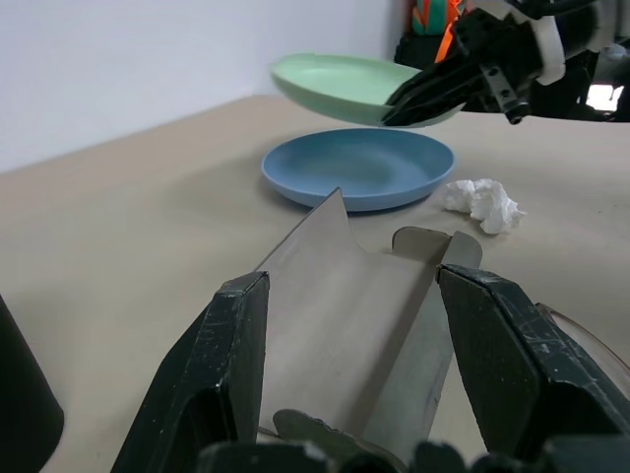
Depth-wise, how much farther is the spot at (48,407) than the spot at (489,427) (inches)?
4.3
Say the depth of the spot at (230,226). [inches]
13.8
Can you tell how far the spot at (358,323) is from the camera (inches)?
9.3
